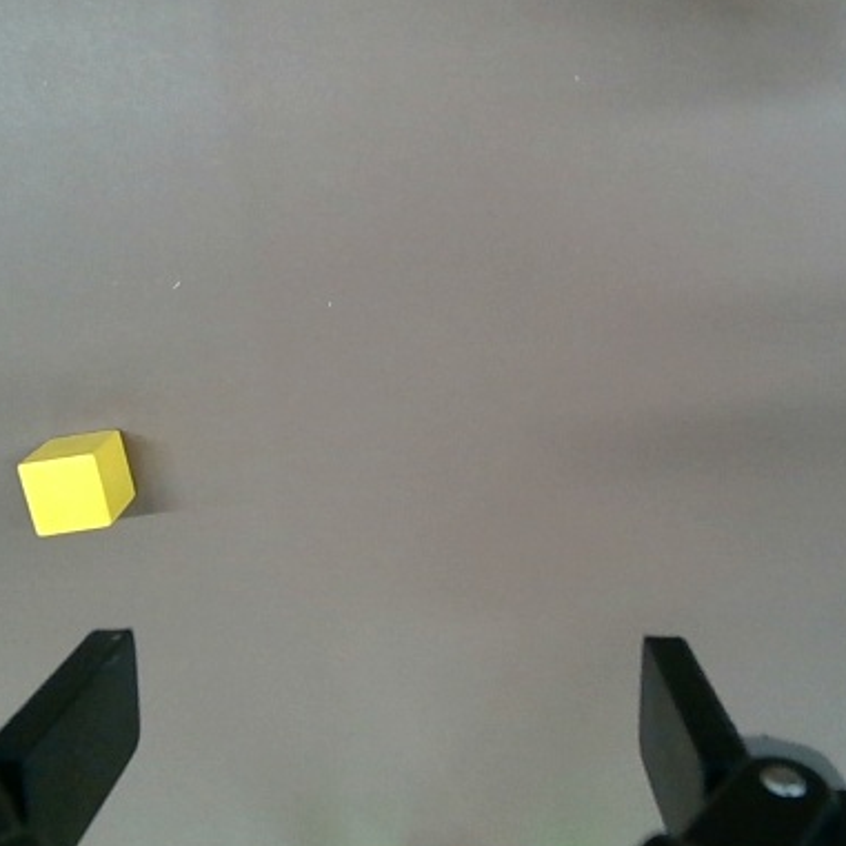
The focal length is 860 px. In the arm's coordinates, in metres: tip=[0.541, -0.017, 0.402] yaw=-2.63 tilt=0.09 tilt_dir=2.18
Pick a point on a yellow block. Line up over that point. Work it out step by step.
Yellow block: at (76, 476)
Going straight down, the gripper lands at: (425, 311)
Gap right in the picture ≈ -0.216 m
Gap up in the picture ≈ -0.091 m
Picture right, in the arm's axes = (cos(yaw), sin(yaw)) = (cos(-2.63), sin(-2.63)) = (-0.872, -0.490)
Picture up, in the arm's axes = (-sin(yaw), cos(yaw)) = (0.490, -0.872)
Move = gap right × picture right + gap up × picture up = -0.216 × (-0.872, -0.490) + (-0.091) × (0.490, -0.872) = (0.144, 0.185) m
Target = tip + move = (0.541, -0.017) + (0.144, 0.185) = (0.685, 0.168) m
Distance to move = √(0.144² + 0.185²) = 0.234 m
Lined up before the move (within 0.02 m)? 0.234 ≥ 0.02, so no
